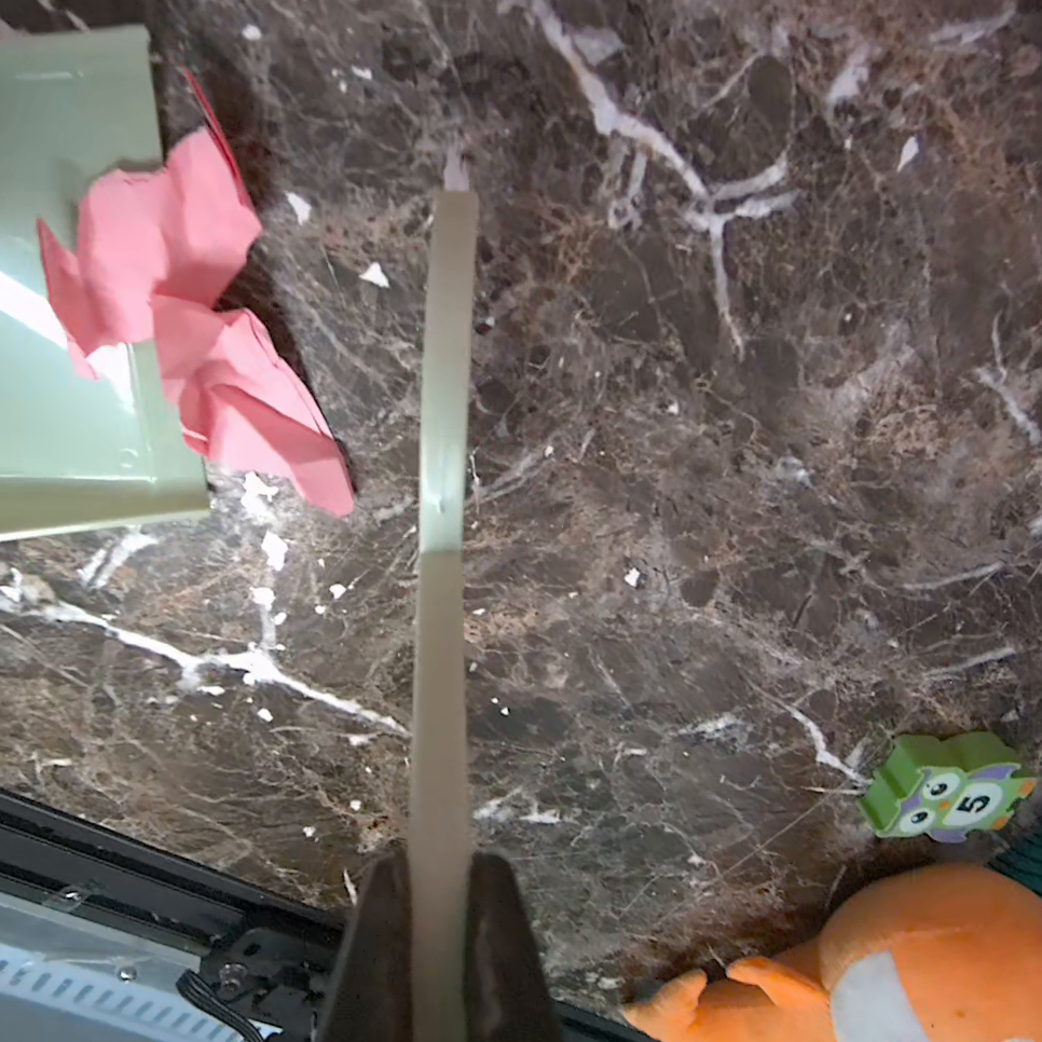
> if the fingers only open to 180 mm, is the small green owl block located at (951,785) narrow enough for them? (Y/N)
Y
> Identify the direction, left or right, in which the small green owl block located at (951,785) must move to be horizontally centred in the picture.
left
